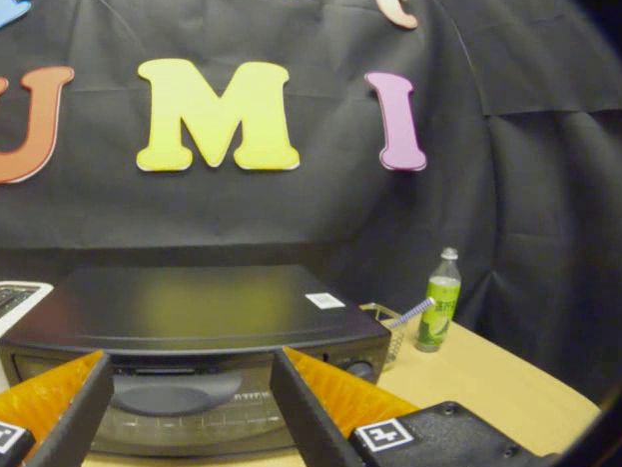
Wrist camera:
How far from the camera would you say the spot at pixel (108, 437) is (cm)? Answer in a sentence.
Relative to the camera, the spot at pixel (108, 437) sits at a depth of 20.4 cm.
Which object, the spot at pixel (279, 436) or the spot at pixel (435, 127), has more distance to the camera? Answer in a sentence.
For the spot at pixel (279, 436) versus the spot at pixel (435, 127), the deeper object is the spot at pixel (435, 127).
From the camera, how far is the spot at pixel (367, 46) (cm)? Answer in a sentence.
The z-distance from the camera to the spot at pixel (367, 46) is 82.7 cm.
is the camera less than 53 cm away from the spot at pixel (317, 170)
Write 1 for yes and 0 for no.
0
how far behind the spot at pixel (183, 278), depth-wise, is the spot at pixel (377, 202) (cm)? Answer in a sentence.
With the spot at pixel (183, 278) set to zero depth, the spot at pixel (377, 202) sits at 42.3 cm.
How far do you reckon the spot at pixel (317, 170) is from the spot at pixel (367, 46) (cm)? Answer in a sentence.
Going straight from the spot at pixel (317, 170) to the spot at pixel (367, 46) covers 51.5 cm.
